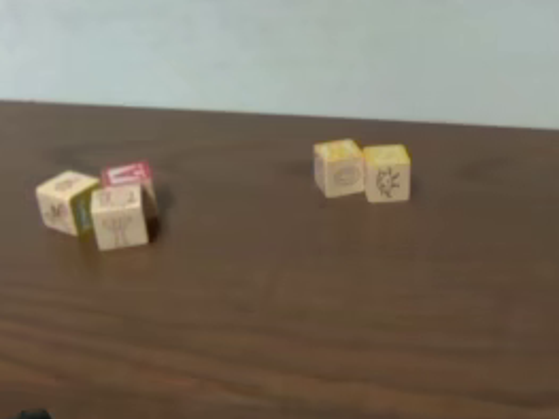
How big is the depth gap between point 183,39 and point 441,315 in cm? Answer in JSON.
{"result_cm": 24.7}
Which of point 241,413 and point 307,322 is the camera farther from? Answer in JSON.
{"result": "point 307,322"}
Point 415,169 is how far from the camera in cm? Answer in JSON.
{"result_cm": 52.4}
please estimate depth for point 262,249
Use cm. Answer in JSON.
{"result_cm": 44.2}
